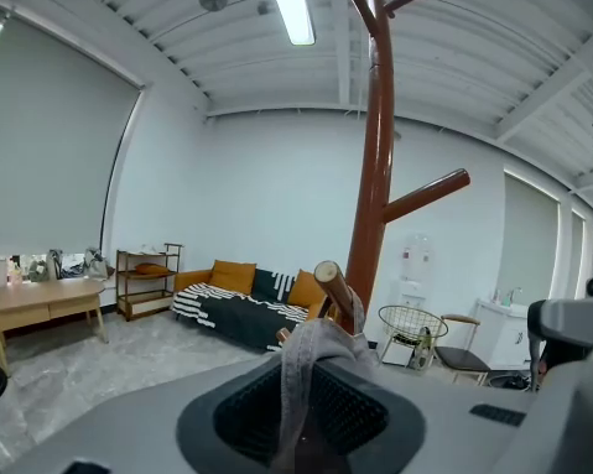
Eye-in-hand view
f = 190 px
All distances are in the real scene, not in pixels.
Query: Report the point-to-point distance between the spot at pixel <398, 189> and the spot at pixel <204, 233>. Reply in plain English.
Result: Close to 7.7 feet.
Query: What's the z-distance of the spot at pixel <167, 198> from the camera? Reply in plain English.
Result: 6.7 feet from the camera.
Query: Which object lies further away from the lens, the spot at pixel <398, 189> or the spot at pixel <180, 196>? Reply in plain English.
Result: Looks like the spot at pixel <180, 196>.
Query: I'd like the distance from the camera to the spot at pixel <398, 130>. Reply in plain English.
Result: Maybe 6.3 feet.
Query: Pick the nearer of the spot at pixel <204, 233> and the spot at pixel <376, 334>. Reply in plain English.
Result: The spot at pixel <376, 334> is nearer the lens.
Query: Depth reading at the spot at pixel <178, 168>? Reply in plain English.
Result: It's about 7.1 feet away.
